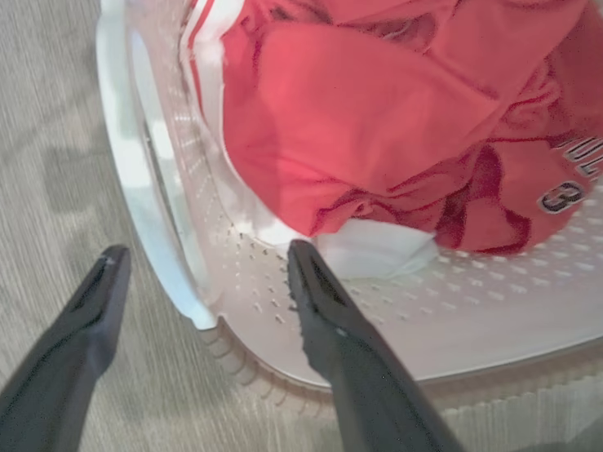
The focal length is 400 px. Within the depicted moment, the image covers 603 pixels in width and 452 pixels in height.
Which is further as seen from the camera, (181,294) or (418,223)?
(418,223)

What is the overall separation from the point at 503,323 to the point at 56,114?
290 millimetres

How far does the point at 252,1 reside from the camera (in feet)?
0.69

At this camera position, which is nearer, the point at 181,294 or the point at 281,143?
the point at 181,294

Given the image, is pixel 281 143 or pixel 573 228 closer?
pixel 281 143

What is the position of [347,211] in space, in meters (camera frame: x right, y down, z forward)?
(0.025, -0.008, 0.235)

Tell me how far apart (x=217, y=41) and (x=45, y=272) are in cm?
20.8

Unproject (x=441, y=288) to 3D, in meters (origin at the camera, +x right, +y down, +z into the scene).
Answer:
(0.074, 0.033, 0.237)

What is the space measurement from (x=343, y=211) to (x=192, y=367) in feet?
0.59

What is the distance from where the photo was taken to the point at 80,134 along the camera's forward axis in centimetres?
25.4

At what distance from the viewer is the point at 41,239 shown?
26.3 centimetres

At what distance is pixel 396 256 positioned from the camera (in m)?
0.25

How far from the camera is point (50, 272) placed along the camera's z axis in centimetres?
27.1

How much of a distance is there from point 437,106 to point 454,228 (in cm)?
7.3

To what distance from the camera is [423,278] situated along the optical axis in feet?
0.81

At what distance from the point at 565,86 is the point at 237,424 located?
33.6cm

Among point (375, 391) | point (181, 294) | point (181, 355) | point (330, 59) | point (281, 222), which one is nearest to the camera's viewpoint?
point (375, 391)

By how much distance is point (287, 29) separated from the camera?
21.2 cm

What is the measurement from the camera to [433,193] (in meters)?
0.25

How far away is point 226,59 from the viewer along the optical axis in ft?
0.69

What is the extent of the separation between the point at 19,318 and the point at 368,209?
26.5 centimetres

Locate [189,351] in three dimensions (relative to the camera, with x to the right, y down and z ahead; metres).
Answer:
(-0.087, 0.099, 0.309)

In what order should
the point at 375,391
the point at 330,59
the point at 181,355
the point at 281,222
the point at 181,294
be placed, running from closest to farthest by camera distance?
the point at 375,391 → the point at 181,294 → the point at 330,59 → the point at 281,222 → the point at 181,355
